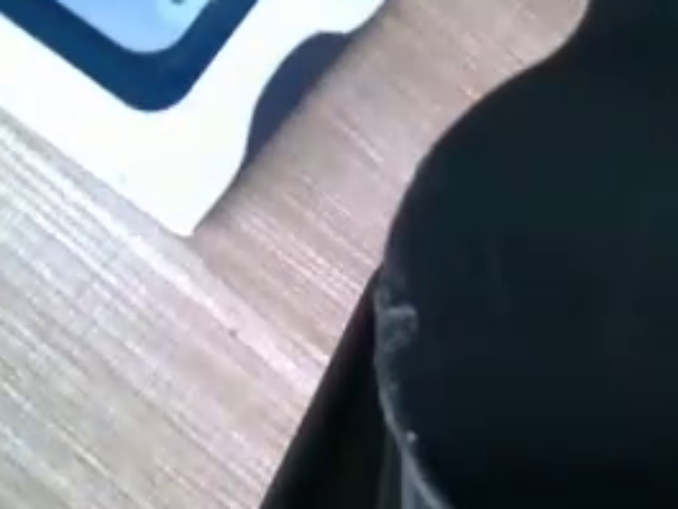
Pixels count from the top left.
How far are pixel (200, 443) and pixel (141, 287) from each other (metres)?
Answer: ~0.05 m.
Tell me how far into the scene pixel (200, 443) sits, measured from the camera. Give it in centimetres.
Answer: ~27 cm.
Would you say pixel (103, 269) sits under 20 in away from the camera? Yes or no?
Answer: Yes.
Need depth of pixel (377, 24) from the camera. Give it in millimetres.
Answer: ~302 mm.
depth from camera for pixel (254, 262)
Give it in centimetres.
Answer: ~28 cm.
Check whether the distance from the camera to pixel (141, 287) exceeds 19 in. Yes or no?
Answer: No.
